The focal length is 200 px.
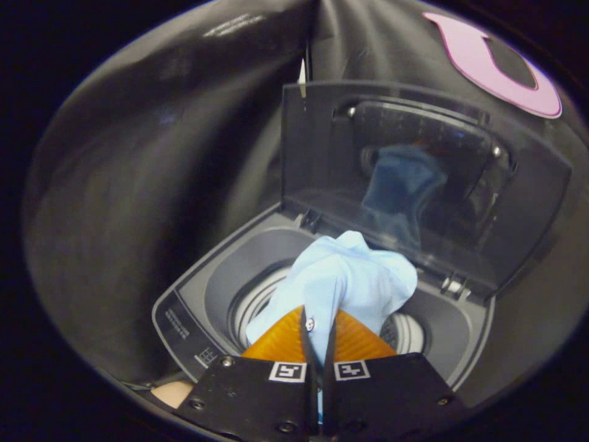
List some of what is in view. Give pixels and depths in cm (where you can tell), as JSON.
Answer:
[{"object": "dark lid", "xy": [415, 184], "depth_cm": 16.6}, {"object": "top-loading washing machine", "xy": [464, 343], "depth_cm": 12.4}, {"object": "drum", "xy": [249, 301], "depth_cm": 25.7}, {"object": "light blue shirt", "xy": [346, 275]}]

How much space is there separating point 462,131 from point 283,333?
212mm

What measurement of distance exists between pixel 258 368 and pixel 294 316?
5.8 cm

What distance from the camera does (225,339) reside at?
0.585 ft

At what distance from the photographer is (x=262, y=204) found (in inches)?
16.22

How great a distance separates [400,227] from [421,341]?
19.3cm

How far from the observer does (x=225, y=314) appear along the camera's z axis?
0.753 feet

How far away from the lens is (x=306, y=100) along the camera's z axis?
18.9 centimetres

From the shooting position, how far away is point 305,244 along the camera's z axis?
26.1cm

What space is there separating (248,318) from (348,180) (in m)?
0.243

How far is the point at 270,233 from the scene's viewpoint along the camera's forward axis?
272 mm

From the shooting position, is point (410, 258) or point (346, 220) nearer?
point (410, 258)

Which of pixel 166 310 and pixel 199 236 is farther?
pixel 199 236

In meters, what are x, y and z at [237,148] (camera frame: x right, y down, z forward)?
(-0.103, -0.146, 0.325)

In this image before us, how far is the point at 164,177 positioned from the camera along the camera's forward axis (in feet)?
0.886

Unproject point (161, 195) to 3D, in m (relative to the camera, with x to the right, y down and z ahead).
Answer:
(-0.225, -0.050, 0.281)

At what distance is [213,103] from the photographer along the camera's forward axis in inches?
9.92

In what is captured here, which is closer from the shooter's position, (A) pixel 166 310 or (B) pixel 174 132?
(A) pixel 166 310
